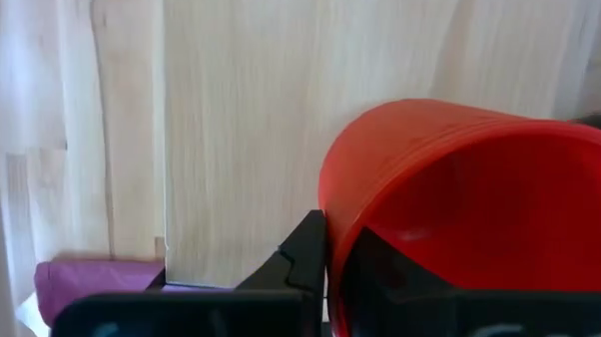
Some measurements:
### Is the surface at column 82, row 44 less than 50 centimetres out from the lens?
Yes

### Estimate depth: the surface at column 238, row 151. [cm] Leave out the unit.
16.9

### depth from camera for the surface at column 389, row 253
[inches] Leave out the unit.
2.9

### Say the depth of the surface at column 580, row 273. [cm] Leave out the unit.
11.3

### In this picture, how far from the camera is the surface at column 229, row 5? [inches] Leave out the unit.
6.2

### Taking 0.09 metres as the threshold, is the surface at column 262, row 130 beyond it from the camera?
Yes

